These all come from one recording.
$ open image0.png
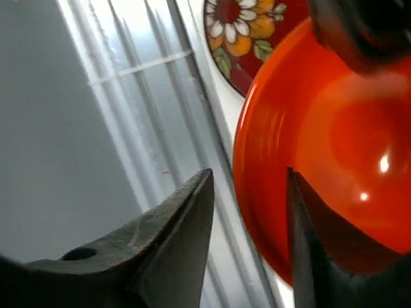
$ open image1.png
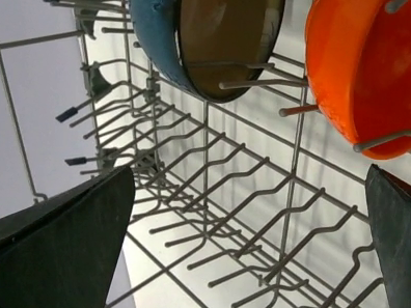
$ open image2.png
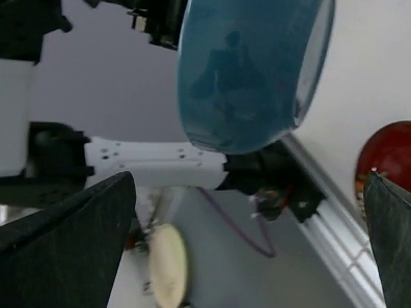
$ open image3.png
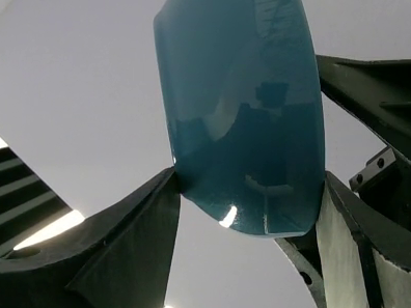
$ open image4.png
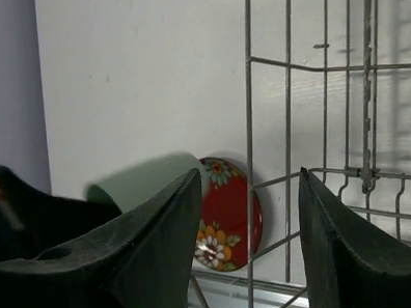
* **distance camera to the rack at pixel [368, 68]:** 0.411 m
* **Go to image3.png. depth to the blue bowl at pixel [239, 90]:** 0.115 m
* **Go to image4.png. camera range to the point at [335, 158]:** 0.464 m
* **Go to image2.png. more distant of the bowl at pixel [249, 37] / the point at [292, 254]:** the point at [292, 254]
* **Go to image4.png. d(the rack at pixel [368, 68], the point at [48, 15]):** 0.683 m
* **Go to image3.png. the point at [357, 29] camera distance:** 0.682 m
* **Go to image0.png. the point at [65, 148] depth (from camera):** 0.393 m
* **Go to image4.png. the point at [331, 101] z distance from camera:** 0.459 m
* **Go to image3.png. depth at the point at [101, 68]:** 0.788 m
